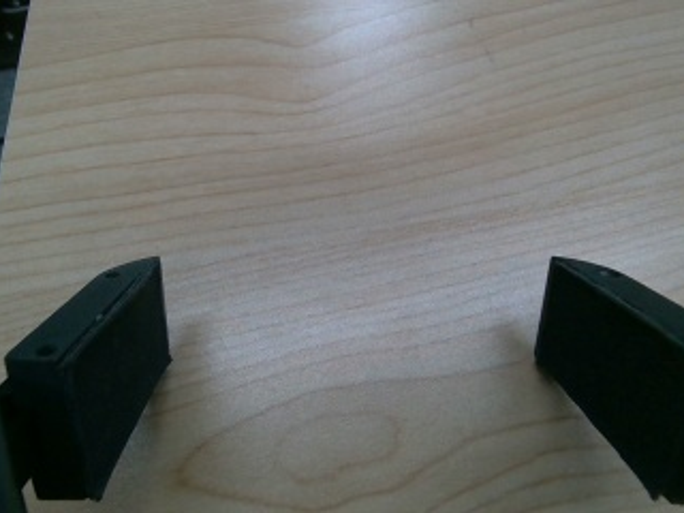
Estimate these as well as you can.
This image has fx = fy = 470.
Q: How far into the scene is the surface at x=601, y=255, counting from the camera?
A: approx. 0.116 m
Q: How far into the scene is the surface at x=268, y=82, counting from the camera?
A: approx. 0.141 m
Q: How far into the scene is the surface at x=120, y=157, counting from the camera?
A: approx. 0.126 m
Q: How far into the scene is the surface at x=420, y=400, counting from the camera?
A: approx. 0.099 m
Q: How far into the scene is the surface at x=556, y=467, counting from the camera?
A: approx. 0.094 m
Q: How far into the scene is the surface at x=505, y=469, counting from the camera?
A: approx. 0.093 m
